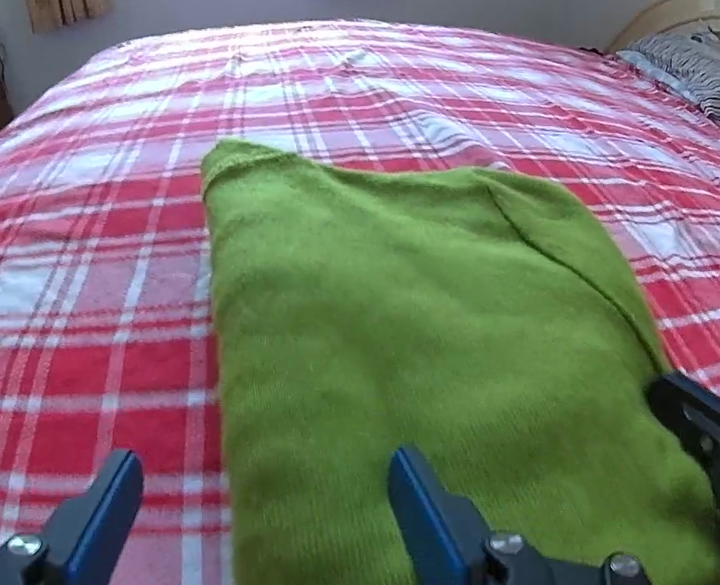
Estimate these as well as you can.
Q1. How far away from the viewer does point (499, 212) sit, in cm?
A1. About 23.1 centimetres.

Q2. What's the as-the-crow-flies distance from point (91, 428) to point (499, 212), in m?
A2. Roughly 0.226 metres.

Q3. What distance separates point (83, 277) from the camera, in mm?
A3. 223 millimetres or so.

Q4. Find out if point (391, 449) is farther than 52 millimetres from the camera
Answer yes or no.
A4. yes

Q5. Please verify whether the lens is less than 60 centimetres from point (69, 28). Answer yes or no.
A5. no

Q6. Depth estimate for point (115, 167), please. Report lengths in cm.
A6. I'd estimate 32.7 centimetres.

